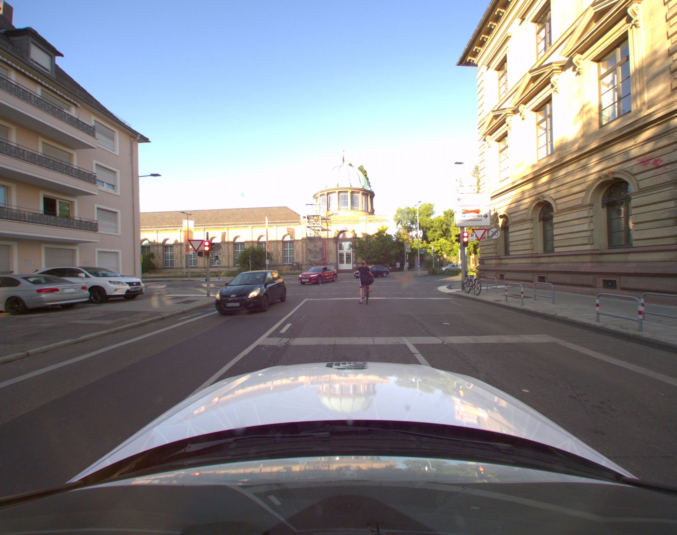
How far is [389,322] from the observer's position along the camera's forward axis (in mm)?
6883

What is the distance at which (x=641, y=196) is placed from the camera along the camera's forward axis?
826 centimetres

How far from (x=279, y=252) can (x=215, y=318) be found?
138 ft

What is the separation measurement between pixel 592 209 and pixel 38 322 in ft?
63.8

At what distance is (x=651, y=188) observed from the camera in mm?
7941

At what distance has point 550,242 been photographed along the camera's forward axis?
13012 mm

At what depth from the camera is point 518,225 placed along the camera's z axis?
1403 centimetres

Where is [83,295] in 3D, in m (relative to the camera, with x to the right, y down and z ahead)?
(-10.11, 1.13, 9.85)

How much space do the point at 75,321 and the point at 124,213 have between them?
43.3ft

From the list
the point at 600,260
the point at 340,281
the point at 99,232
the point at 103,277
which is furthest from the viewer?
the point at 340,281

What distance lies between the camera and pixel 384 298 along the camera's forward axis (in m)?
11.7

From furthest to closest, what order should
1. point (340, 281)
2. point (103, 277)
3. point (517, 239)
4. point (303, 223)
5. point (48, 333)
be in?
point (303, 223) > point (340, 281) > point (517, 239) > point (103, 277) > point (48, 333)

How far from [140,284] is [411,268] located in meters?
46.8

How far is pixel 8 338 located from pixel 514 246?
64.4 ft

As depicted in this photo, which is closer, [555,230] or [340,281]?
[555,230]

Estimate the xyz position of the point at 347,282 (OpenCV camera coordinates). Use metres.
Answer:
(0.38, 1.49, 23.26)

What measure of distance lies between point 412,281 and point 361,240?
2164cm

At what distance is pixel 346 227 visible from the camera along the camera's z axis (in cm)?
4784

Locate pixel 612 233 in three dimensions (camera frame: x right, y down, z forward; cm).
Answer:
(1043, -125, 981)

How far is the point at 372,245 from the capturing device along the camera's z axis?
139 feet

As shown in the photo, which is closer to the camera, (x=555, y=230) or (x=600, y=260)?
(x=600, y=260)

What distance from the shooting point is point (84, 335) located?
626cm

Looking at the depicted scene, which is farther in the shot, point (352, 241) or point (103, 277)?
point (352, 241)
